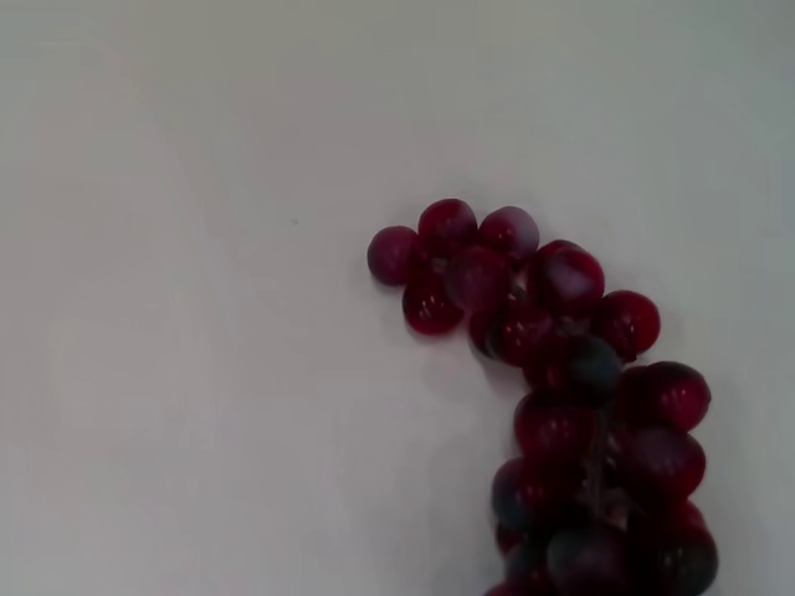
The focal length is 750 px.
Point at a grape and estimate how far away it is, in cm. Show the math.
Position in the image: (509, 230)
Edges: (486, 218), (537, 248)
Apparent size = √((537 - 486)² + (248 - 218)²) = 59 px
Real size ≈ 1.6 cm
Distance from the camera = focal length × real size / apparent size = 750 × 1.6 / 59 = 20.3 cm
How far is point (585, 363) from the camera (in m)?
0.19
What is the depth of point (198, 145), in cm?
24.9
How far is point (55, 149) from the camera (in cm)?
25.5
